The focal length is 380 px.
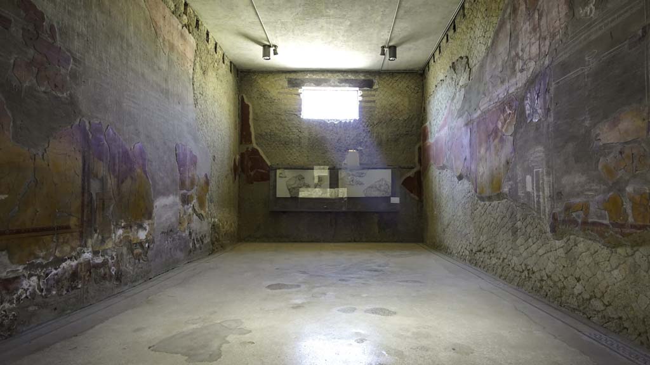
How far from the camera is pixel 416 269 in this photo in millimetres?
4469

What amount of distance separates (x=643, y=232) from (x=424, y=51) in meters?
5.23

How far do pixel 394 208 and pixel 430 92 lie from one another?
2307 mm

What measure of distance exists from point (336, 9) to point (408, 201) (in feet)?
13.1

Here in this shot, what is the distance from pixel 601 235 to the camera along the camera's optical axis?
240 centimetres

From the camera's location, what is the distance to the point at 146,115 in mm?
3840

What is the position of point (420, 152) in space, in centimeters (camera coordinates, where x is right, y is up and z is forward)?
(192, 60, 757)

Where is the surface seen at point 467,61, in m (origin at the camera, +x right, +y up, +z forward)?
(1.84, 1.57, 4.88)

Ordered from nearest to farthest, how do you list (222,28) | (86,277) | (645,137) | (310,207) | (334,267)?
(645,137)
(86,277)
(334,267)
(222,28)
(310,207)

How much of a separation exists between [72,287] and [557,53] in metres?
4.02

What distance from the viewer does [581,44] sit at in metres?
2.58

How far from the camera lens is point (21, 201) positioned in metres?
2.36

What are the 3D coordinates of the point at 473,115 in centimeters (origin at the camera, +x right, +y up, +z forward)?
(183, 83, 465)

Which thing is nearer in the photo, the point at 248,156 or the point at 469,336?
the point at 469,336

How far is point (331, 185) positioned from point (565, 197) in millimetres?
5012

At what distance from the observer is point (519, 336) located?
7.32 ft

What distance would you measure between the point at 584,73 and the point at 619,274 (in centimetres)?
132

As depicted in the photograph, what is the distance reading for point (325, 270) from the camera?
440cm

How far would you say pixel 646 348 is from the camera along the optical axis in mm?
2031

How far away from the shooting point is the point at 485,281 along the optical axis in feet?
12.4

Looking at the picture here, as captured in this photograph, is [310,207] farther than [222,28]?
Yes

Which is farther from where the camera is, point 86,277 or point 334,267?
point 334,267

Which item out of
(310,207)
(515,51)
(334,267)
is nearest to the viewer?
(515,51)
